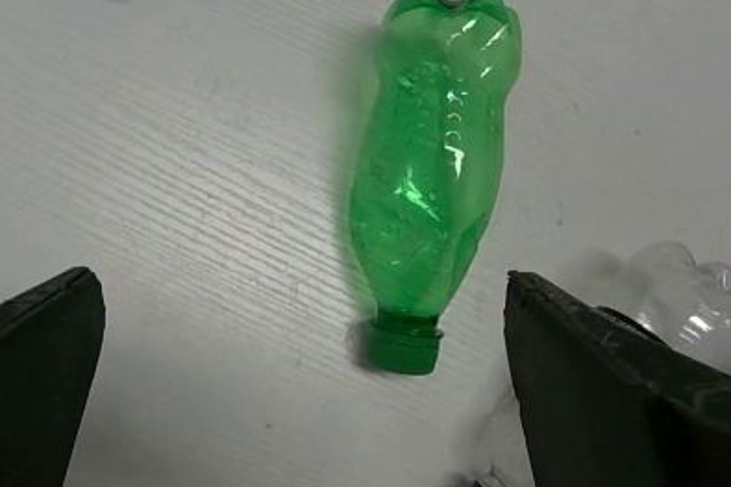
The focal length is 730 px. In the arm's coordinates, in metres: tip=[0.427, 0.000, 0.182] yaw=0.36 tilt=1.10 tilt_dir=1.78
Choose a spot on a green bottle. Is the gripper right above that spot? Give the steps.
Green bottle: at (448, 54)
Going straight down, the gripper lands at: (206, 319)
Offset right in the picture ≈ 0.084 m
Offset up in the picture ≈ 0.101 m
Picture right, in the arm's axes = (cos(yaw), sin(yaw)) = (cos(0.36), sin(0.36)) = (0.936, 0.352)
Picture up, in the arm's axes = (-sin(yaw), cos(yaw)) = (-0.352, 0.936)
Move = offset right × picture right + offset up × picture up = 0.084 × (0.936, 0.352) + 0.101 × (-0.352, 0.936) = (0.043, 0.124) m
Goal = tip + move = (0.427, 0.000) + (0.043, 0.124) = (0.470, 0.124) m
Length of the move = √(0.043² + 0.124²) = 0.131 m
Lined up (within 0.02 m)? 0.131 ≥ 0.02, so no
